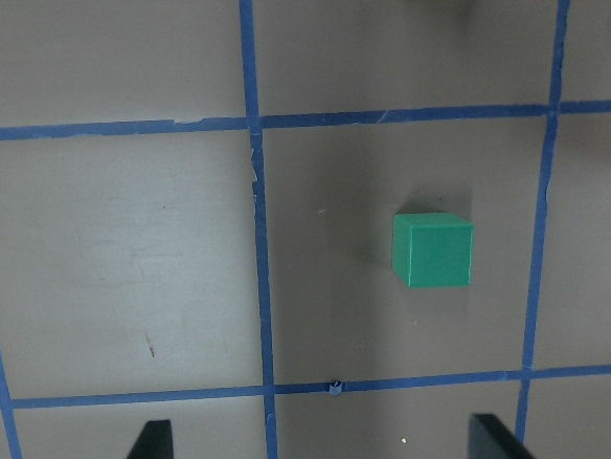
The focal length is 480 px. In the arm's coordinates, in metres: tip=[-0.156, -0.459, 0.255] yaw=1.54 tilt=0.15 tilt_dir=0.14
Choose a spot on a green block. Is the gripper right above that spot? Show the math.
Green block: pixel (433, 243)
Spot straight below the gripper: (285, 242)
Gap right in the picture ~ 0.113 m
Gap up in the picture ~ 0.006 m
Picture right, in the arm's axes = (cos(yaw), sin(yaw)) = (cos(1.54), sin(1.54)) = (0.031, 1.000)
Picture up, in the arm's axes = (-sin(yaw), cos(yaw)) = (-1.000, 0.031)
Move = gap right * picture right + gap up * picture up = 0.113 * (0.031, 1.000) + 0.006 * (-1.000, 0.031) = (-0.002, 0.113) m
New position = tip + move = (-0.156, -0.459) + (-0.002, 0.113) = (-0.158, -0.346) m
Length of the move = sqrt((-0.002)**2 + 0.113**2) = 0.113 m
Lined up (within 0.02 m)? 0.113 >= 0.02, so no
